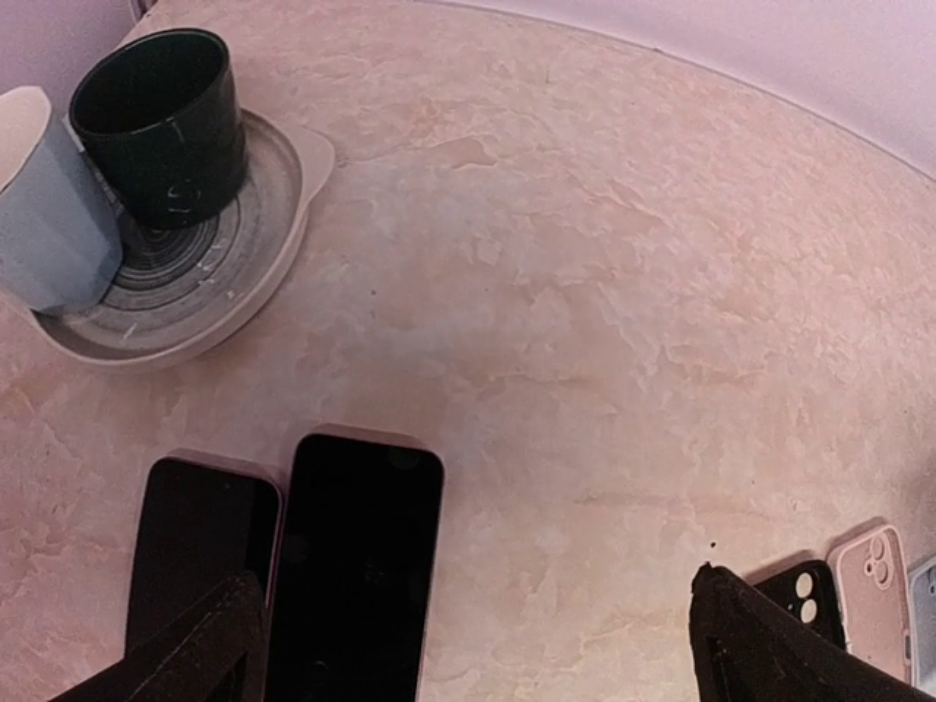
What is the depth gap between the gripper fingertips and the plate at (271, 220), along the approach direction only in centimetres? Digits only.
Answer: 21.5
Is the grey-blue cup left or right of the gripper, and by how much in centimetres? Digits only. Count left as positive.
Answer: 18.0
In the gripper's frame of reference, is the black mug up or down from the jaws' axis, and how much in centimetres? Digits only. Positive means down.
Answer: -9.7
To aim the TCP right at the plate, is that up or down in the image?
Answer: up
What's the along-axis gap between the gripper tips and the grey-blue cup in centimetres? Digits only.
Answer: 11.0
What lateral correction lines the TCP up with the black mug in centimetres? Digits only. Positive means left.
Answer: 13.9
Do you need to move left to be aligned with the plate? Yes or no?
Answer: Yes
